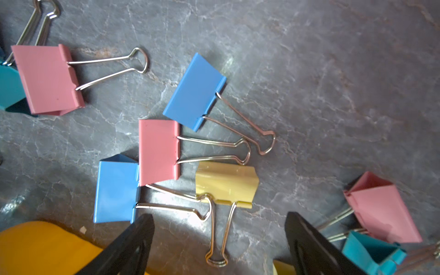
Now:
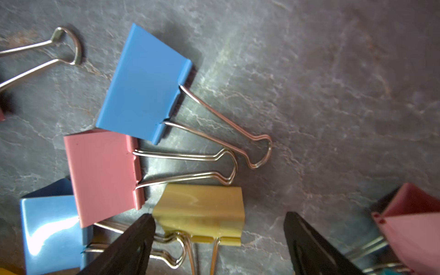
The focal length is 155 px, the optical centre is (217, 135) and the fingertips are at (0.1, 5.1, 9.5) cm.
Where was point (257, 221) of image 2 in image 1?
[262, 195]
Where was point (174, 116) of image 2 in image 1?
[208, 114]
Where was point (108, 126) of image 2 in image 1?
[171, 115]
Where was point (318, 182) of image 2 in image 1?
[306, 168]
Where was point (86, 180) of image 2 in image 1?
[147, 152]
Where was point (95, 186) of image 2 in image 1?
[152, 157]
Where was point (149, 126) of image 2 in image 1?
[194, 119]
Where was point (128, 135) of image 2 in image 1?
[179, 123]
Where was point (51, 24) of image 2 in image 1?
[128, 44]
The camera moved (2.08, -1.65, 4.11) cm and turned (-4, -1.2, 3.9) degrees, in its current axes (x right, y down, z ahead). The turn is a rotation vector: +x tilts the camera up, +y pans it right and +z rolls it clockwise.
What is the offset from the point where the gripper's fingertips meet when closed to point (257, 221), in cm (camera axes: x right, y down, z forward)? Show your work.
In image 1: (262, 195)
Lens distortion: small
With the camera's turn undone = (262, 195) rotated by (4, 1.2, -3.9) degrees = (268, 180)
Disparity in y = 180 - 221 = -41 px
Pixels from centre = 180 - 135 = 45 px
Depth = (focal length * move down - pixels from centre * move ahead) / disparity = (155 * (-1.65) - 45 * 4.11) / (-41) = (-255.75 - 184.95) / (-41) = -440.7 / (-41) = 10.7 cm
Right of the camera ≈ 2.9 cm
Down from the camera ≈ 5.5 cm
Offset = (right, down, depth) - fingertips = (2.9, 5.5, 10.7) - (0.1, 5.1, 9.5) = (2.8, 0.4, 1.2) cm
Would closing now pinch that exact spot? maybe
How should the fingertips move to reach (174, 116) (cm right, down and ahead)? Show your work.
In image 1: (208, 114)
Lens distortion: small
With the camera's turn undone = (208, 114) rotated by (4, 1.2, -3.9) degrees = (209, 103)
Disparity in x = 209 - 174 = 35 px
Pixels from centre = 209 - 217 = -8 px
Depth = (focal length * move right - pixels from centre * move ahead) / disparity = (155 * 2.08 - (-8) * 4.11) / 35 = (322.4 - (-32.88)) / 35 = 355.28 / 35 = 10.2 cm
Right of the camera = (x - centre x) * depth / focal length = (174 - 217) * 10.2 / 155 = -2.8 cm
Down from the camera = (y - centre y) * depth / focal length = (116 - 135) * 10.2 / 155 = -1.3 cm
Offset = (right, down, depth) - fingertips = (-2.8, -1.3, 10.2) - (0.1, 5.1, 9.5) = (-2.9, -6.4, 0.7) cm
Would closing now pinch that exact spot? no
